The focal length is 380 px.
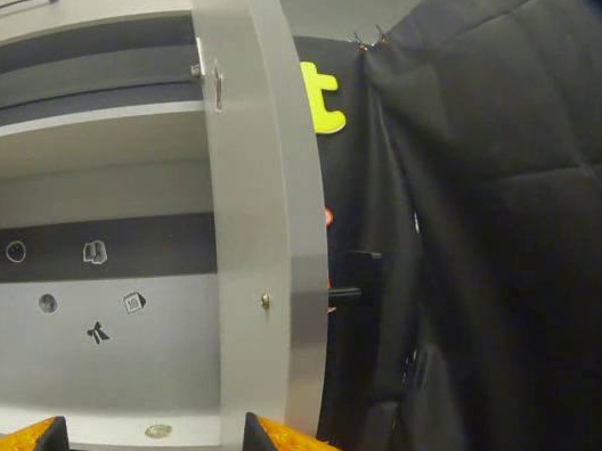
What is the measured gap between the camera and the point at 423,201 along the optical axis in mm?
982

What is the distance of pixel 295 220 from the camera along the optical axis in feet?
0.402

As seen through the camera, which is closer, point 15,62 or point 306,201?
point 306,201

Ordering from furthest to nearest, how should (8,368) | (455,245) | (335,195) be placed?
(335,195) → (455,245) → (8,368)

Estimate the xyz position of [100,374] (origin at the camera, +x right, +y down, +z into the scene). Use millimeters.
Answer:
(-289, 258, 457)

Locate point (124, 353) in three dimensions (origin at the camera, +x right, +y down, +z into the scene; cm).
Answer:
(-25.3, 21.8, 47.4)

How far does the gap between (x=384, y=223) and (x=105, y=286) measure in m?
0.779

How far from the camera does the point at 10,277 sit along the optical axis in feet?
1.421

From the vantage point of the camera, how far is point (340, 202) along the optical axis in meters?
1.016

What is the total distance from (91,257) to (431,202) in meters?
0.820

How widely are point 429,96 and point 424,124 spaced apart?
0.290ft

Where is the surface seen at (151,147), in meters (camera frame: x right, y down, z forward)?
(-0.174, -0.112, 0.415)

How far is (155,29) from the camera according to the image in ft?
1.117

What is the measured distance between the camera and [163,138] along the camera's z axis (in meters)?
0.385

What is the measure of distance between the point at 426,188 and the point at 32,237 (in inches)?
36.01

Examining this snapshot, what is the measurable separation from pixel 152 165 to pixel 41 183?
0.178 metres

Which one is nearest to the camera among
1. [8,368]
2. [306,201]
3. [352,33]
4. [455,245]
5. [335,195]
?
[306,201]

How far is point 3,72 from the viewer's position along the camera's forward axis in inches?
13.06

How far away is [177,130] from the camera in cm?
36.5

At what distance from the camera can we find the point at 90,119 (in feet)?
0.954

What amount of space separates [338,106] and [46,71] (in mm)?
847

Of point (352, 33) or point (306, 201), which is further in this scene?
point (352, 33)

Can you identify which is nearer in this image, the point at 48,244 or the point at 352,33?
the point at 48,244
